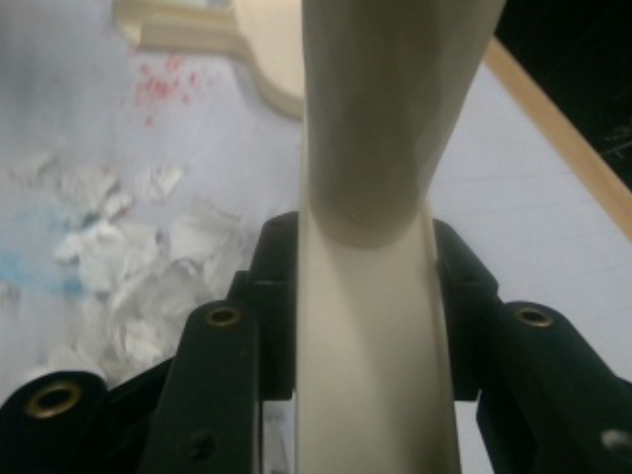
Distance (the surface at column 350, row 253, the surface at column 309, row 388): 2.8 cm.
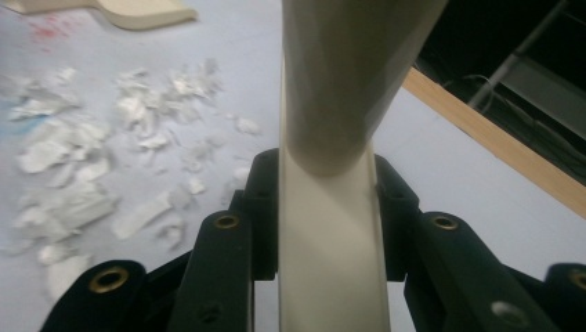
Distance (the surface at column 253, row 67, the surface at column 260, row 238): 31.6 cm.
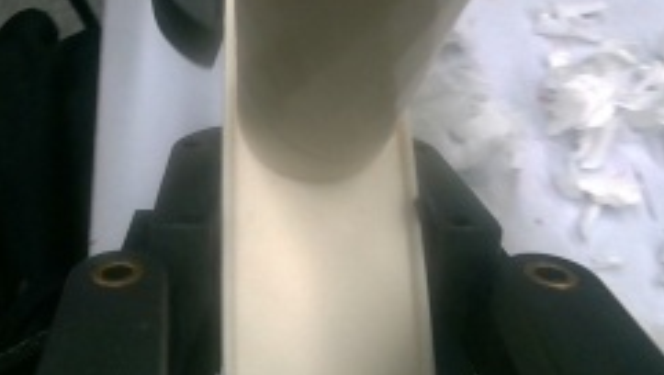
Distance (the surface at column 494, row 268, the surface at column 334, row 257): 2.1 cm.
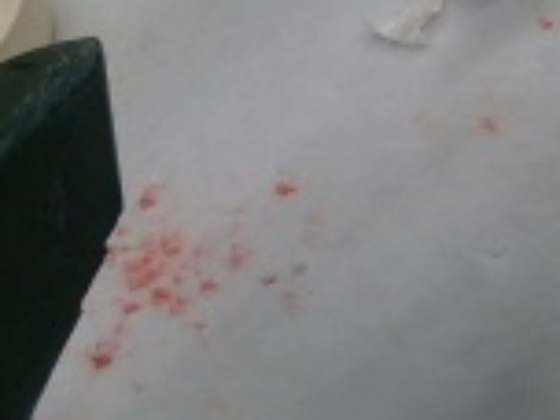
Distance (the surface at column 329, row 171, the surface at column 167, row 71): 5.6 cm.
